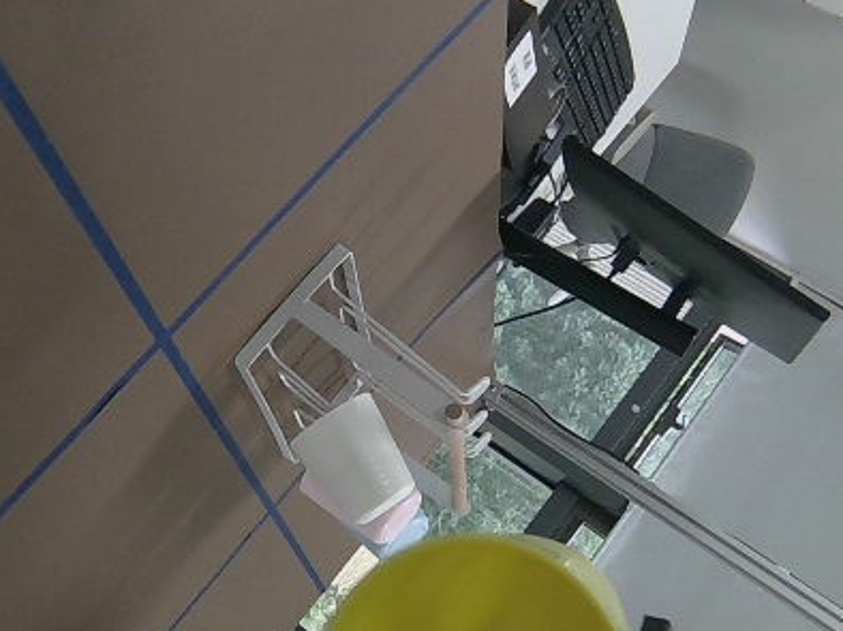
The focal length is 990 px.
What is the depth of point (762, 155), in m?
2.651
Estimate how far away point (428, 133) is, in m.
0.831
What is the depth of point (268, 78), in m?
0.604
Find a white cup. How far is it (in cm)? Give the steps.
Position in the image: (345, 450)
Edge pixels: (325, 414), (388, 508)
Size in pixels = sqrt((388 - 325)^2 + (508 - 414)^2) = 113 px
True size: about 8.5 cm
Depth = focal length * true size / size in pixels = 990 * 8.5 / 113 = 74.5 cm
